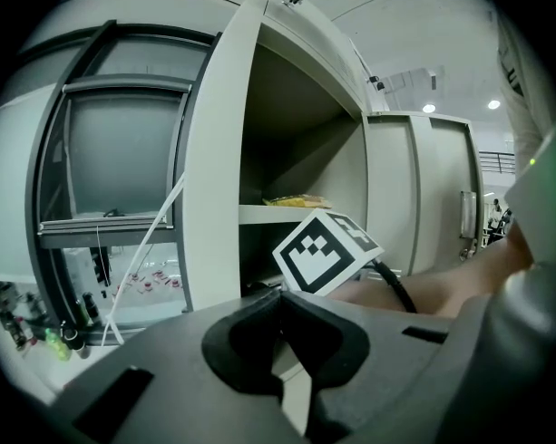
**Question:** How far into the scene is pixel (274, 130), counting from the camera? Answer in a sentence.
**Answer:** It's 36 cm away.

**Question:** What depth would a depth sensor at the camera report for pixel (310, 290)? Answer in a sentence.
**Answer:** The depth is 11 cm.

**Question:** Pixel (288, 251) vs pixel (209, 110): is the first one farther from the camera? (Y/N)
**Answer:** Y.

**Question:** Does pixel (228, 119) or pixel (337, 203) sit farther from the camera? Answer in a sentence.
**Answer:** The farther one is pixel (337, 203).

